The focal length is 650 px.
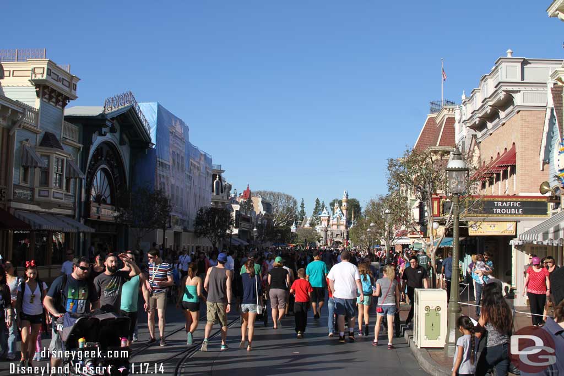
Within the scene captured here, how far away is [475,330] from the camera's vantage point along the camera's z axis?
7180 mm

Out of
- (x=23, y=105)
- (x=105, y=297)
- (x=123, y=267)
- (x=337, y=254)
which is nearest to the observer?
(x=105, y=297)

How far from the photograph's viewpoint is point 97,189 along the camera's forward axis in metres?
39.2

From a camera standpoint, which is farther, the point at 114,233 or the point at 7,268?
the point at 114,233

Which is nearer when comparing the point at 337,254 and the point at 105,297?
the point at 105,297

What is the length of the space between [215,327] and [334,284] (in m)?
3.84

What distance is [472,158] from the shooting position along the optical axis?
31.0 metres

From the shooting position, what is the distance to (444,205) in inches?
779

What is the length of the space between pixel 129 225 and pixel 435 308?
1336 inches

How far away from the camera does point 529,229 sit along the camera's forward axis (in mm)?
20797

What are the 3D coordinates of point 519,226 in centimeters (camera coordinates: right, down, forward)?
(858, 139, 2359)

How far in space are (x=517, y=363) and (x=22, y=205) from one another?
26.2m

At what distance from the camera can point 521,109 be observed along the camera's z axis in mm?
25234

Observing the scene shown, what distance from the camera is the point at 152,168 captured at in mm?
47500

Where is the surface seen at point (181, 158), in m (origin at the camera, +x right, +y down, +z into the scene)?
(-9.09, -2.64, 59.00)

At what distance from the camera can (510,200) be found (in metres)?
23.2

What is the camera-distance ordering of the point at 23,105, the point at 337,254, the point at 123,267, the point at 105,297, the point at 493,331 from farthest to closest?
the point at 337,254
the point at 23,105
the point at 123,267
the point at 105,297
the point at 493,331

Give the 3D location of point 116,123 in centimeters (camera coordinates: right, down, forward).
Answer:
(-1046, -411, 4122)

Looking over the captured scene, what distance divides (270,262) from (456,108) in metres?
22.6

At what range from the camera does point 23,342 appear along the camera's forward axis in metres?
9.58

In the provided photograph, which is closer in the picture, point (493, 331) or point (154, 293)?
point (493, 331)

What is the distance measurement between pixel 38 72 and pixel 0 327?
75.1 ft

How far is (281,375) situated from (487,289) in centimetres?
386
